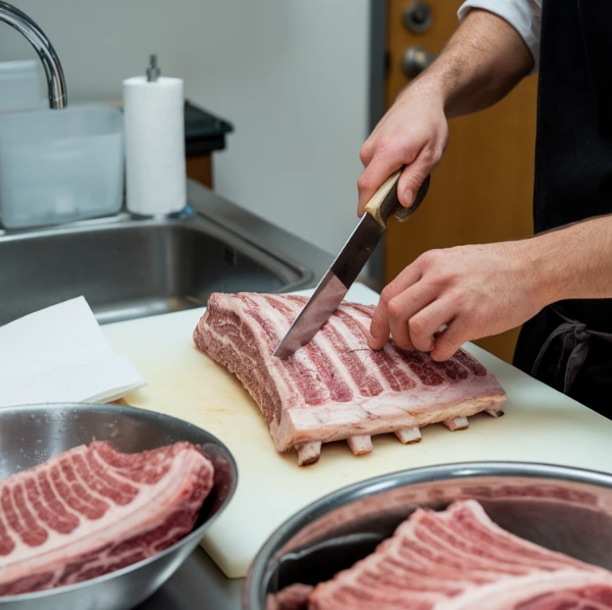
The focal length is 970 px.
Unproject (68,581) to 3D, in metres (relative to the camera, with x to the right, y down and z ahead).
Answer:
(-0.19, 0.22, 0.80)

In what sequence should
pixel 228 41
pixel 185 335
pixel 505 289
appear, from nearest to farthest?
pixel 505 289 → pixel 185 335 → pixel 228 41

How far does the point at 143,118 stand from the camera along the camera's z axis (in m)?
1.88

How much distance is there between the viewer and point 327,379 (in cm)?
126

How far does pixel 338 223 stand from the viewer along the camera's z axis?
3.36 m

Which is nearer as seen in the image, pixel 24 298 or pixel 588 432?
pixel 588 432

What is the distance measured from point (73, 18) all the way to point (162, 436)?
198cm

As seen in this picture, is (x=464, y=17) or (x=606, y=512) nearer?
(x=606, y=512)

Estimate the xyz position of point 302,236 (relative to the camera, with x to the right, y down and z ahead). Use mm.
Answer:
(-12, -233, 3319)

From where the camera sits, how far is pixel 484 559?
2.53 ft

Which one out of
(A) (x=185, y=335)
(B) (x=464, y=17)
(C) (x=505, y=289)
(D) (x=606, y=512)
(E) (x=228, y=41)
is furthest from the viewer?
(E) (x=228, y=41)

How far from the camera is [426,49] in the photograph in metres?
3.22

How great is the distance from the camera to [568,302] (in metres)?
1.49

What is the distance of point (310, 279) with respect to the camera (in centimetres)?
169

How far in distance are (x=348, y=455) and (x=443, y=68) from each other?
750 millimetres

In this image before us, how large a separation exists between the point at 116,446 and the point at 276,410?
0.26m

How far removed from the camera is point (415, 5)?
3.16 m

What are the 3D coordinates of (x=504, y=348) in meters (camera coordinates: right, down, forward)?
(0.70, 0.15, 3.44)

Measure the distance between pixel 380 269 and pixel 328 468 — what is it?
2358 millimetres

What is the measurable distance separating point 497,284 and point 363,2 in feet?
7.15

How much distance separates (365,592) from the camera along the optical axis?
0.74m

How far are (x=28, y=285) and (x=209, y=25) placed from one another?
127cm

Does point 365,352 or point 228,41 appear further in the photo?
point 228,41
